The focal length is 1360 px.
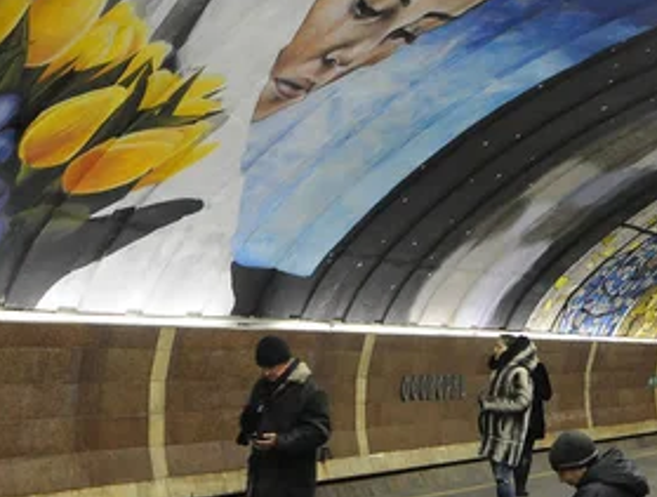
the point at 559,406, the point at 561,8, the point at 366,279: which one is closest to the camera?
the point at 561,8

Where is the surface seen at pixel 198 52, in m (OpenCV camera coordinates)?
(-1.08, -1.62, 11.33)

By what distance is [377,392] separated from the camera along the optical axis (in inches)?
704

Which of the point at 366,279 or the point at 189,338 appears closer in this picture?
the point at 189,338

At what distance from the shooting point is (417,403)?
19.0 m

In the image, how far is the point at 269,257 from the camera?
1521 cm

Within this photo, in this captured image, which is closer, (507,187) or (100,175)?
(100,175)

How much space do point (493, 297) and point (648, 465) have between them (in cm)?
346

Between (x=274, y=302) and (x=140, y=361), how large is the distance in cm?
269

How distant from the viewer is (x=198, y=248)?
13838 millimetres

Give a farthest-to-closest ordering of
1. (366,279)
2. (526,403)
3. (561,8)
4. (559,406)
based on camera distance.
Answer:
(559,406)
(366,279)
(561,8)
(526,403)

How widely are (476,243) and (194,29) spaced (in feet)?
30.8

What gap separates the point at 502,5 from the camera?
13346 millimetres

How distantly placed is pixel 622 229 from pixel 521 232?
378 centimetres

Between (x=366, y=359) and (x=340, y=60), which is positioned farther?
(x=366, y=359)

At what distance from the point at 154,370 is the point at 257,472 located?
567cm

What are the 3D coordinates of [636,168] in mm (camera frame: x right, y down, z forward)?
(4638, -1200, 20919)

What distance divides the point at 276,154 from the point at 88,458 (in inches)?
141

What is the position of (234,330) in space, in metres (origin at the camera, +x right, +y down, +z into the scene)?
(-1.02, 0.89, 14.65)

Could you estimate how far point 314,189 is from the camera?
15.0 meters

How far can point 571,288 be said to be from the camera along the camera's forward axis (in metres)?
24.1

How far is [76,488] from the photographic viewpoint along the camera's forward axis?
12.2 meters

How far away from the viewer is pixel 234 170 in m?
13.4
